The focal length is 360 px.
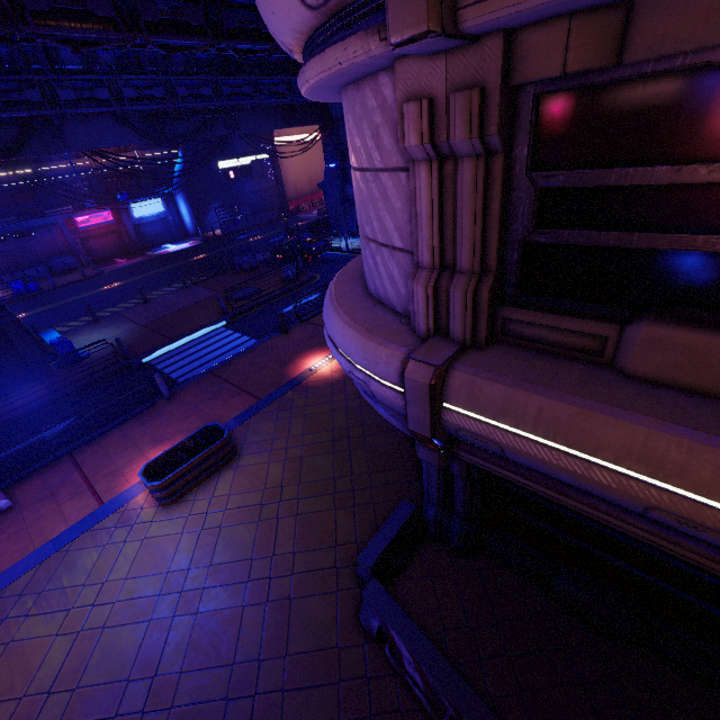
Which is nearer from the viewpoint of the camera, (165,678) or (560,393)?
(560,393)

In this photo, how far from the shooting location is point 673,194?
309 cm

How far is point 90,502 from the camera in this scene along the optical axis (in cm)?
938

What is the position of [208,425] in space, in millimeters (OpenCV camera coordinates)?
(-4256, 1851, 10125)

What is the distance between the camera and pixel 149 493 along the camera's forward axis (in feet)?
30.8

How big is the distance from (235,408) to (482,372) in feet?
32.1

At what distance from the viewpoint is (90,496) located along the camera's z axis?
9.55 meters

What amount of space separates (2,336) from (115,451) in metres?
8.87

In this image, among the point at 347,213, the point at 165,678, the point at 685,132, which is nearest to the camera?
the point at 685,132

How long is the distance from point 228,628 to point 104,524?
4538mm

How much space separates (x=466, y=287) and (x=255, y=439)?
8.37 m

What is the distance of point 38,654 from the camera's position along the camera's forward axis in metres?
6.50

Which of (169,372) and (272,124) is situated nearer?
(169,372)

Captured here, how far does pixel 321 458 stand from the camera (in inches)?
379

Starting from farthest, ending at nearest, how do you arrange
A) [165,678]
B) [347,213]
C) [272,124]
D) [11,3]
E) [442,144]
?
[347,213] > [272,124] > [11,3] > [165,678] > [442,144]

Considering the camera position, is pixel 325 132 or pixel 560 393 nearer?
pixel 560 393

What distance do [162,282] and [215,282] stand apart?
5546 mm

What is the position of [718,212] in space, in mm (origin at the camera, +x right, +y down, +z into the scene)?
(2953, -1219, 2967)

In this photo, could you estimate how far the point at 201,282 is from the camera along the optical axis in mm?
24938

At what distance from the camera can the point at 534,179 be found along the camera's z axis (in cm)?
363

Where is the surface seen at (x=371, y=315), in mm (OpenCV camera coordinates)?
(187, -703, 5695)

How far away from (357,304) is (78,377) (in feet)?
50.1

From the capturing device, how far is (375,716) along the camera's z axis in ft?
17.1
